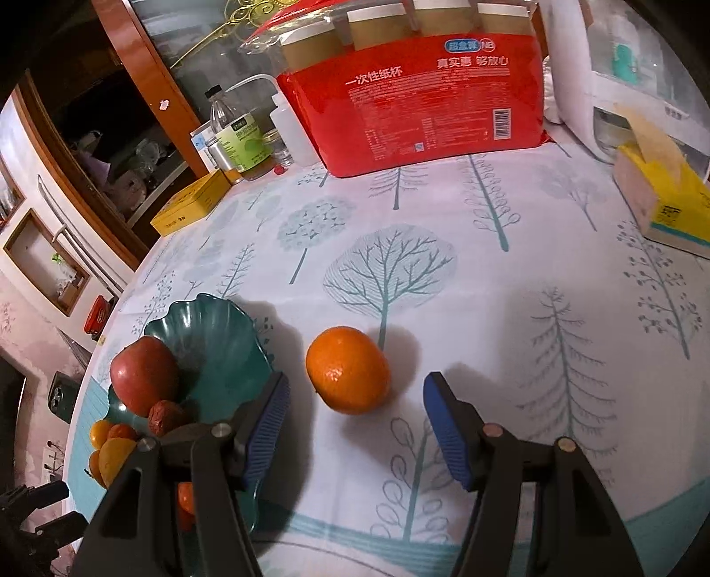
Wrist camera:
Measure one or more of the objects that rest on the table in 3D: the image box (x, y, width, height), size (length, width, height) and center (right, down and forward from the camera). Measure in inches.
- orange fruit: [306, 326, 85, 89], [1.4, 1.3, 1.7], [0.0, 1.8, 5.1] in

